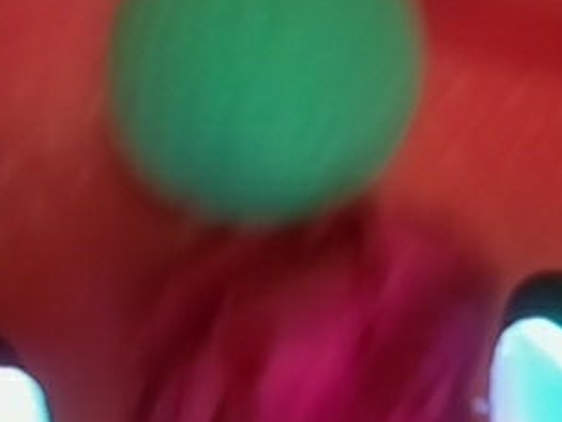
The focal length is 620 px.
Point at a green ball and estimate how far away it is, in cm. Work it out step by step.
Position in the image: (265, 45)
Opposite edges: (109, 62), (422, 62)
Size in the image = 422 − 109 = 313 px
Physical size ≈ 3.7 cm
Distance = focal length × physical size / size in the image = 620 × 3.7 / 313 = 7.3 cm
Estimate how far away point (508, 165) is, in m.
0.112
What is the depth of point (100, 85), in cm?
9.7
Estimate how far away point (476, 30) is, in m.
0.108
